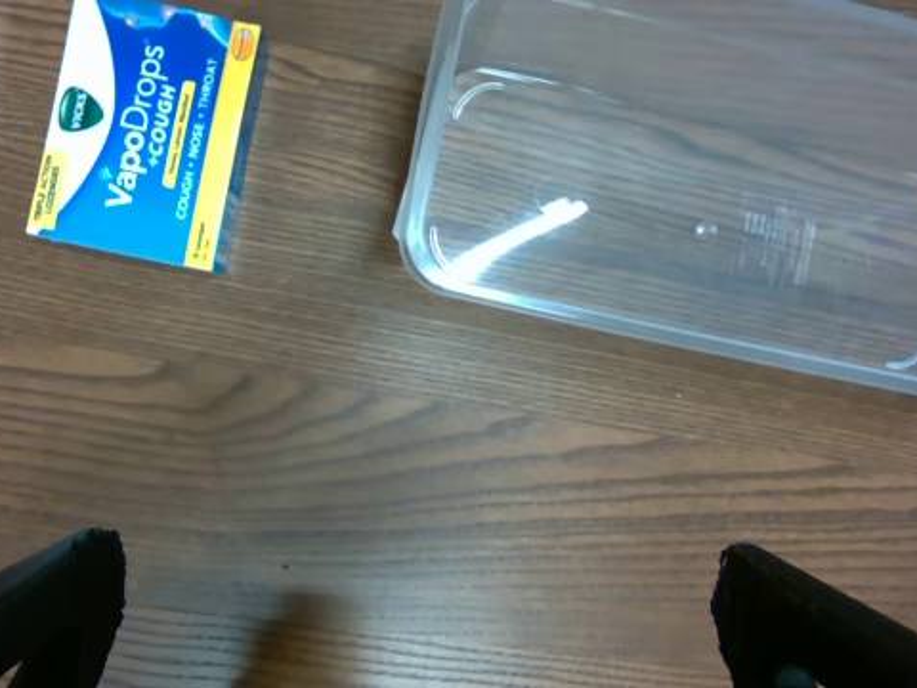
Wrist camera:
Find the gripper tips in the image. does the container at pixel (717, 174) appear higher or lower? higher
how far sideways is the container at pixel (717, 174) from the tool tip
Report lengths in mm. 158mm to the right
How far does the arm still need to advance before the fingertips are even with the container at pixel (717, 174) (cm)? 26.0cm
